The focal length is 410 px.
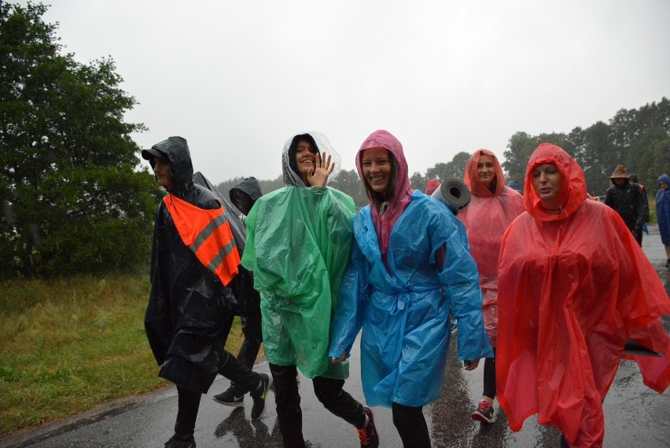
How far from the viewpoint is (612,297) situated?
1967 millimetres

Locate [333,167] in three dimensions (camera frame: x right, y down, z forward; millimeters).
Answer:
(-13, -364, 2619)

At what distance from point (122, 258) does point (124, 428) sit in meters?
7.15

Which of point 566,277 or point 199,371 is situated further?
point 199,371

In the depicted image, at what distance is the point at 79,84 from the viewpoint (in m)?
9.13

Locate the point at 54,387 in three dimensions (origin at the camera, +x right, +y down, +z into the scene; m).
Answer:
(-2.69, 1.57, 3.94)

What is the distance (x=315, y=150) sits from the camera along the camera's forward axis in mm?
2656

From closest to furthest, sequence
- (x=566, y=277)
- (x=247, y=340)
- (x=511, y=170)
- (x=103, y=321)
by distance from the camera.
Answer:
(x=566, y=277) < (x=247, y=340) < (x=103, y=321) < (x=511, y=170)

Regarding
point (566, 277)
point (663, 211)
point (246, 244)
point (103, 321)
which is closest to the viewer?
point (566, 277)

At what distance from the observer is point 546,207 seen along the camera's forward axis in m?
2.21

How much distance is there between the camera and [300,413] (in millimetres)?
2455

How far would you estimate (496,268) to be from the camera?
10.6 feet

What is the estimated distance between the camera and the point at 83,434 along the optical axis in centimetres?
316

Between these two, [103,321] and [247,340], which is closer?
[247,340]

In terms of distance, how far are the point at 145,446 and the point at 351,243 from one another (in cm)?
215

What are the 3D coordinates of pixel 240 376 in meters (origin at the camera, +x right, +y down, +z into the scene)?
(-0.72, 1.15, 3.10)

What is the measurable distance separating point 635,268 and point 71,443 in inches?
151

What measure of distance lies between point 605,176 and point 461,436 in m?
53.0

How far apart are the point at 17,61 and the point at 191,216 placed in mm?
9111

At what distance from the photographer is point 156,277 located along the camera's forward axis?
9.08ft

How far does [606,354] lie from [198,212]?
8.08ft

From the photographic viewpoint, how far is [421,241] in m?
2.05

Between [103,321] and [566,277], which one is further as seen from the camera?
[103,321]
